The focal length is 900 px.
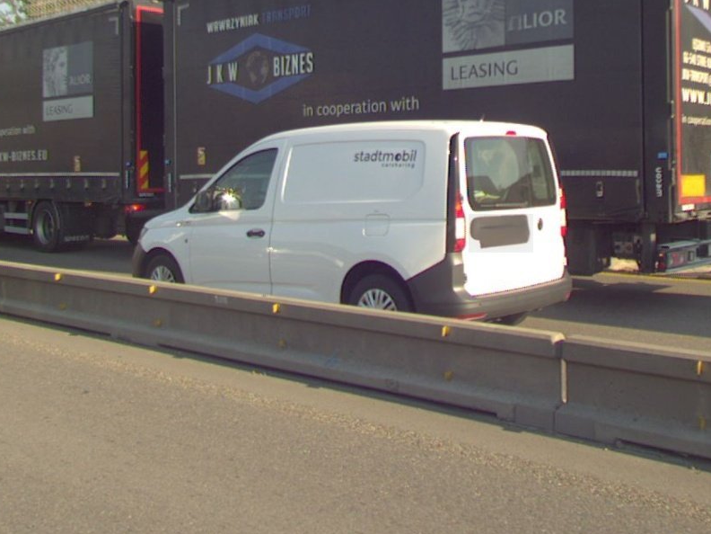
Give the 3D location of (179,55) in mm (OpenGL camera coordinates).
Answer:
(-2516, 2939, -12667)

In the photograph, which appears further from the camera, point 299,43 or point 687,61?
point 299,43

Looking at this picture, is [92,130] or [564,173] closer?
[564,173]

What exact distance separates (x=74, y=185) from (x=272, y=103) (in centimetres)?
493

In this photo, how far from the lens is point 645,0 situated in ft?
26.2

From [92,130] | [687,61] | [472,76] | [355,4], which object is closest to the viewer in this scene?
[687,61]

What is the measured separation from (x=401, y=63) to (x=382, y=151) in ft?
11.4

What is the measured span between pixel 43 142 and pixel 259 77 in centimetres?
559

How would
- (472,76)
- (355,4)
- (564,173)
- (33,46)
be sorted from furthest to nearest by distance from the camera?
(33,46) > (355,4) > (472,76) > (564,173)

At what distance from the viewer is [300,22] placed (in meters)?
11.0

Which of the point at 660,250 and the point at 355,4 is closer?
the point at 660,250

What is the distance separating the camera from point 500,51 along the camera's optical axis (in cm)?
908

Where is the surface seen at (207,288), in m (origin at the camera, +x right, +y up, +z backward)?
(-1.33, -0.18, -8.15)

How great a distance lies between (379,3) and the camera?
10.2m

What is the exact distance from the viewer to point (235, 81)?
12.0 m

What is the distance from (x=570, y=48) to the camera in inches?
336

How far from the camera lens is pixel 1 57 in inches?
641

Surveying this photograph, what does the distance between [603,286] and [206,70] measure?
7.08m

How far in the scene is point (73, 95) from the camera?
14714mm

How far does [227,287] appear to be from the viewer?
7.92m

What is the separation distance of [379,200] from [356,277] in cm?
60

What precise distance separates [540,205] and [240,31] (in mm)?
6689

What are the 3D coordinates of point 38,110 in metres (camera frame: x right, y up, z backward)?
(-5.49, 2.64, -15.43)
